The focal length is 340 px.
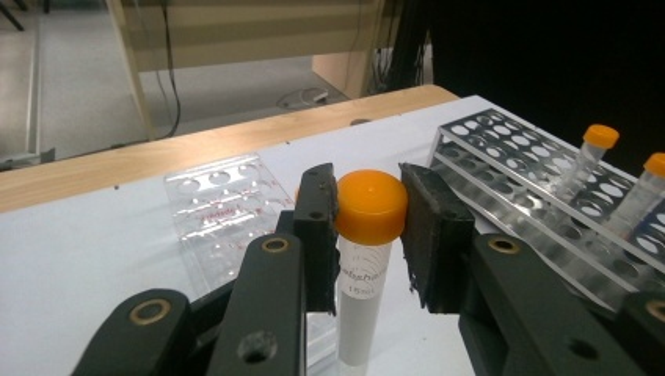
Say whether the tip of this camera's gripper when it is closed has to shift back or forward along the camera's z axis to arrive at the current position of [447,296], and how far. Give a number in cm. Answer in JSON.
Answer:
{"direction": "back", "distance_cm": 2.9}

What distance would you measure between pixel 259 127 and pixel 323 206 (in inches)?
17.48

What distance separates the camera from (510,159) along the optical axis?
0.335 m

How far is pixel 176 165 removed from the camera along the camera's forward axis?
1.372ft

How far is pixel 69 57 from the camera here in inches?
86.93

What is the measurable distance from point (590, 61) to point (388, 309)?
106.1 centimetres

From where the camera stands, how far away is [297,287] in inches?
2.34

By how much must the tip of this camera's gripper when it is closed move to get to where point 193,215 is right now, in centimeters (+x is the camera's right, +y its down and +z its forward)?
(-10.8, 1.7, 13.0)

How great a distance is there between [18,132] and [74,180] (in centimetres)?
164.1

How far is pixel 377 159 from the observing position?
0.439m

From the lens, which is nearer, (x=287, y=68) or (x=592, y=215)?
(x=592, y=215)

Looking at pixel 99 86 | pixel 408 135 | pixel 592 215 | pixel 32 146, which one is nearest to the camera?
pixel 592 215

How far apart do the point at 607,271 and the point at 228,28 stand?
149.8cm

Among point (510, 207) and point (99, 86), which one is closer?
point (510, 207)

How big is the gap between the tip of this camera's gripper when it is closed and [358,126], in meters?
0.399

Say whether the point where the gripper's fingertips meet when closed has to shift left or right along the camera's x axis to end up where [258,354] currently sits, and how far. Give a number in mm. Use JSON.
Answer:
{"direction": "left", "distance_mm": 20}

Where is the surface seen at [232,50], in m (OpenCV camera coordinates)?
(-0.431, -0.596, 1.471)

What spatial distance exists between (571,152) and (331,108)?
34.8 cm

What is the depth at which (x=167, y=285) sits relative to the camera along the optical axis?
0.888 ft

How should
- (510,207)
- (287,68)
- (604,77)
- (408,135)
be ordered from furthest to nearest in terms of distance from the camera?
(287,68), (604,77), (408,135), (510,207)

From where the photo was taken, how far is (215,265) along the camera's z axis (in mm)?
212

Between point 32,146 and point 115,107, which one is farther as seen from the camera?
point 115,107

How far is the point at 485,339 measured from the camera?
0.226 feet

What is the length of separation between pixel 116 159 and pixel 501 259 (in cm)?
46.1

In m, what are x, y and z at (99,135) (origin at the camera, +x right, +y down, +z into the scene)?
(-1.092, -0.248, 1.585)

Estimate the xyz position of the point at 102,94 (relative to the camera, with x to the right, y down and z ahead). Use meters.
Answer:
(-1.280, -0.521, 1.883)

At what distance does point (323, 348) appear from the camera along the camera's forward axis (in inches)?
9.52
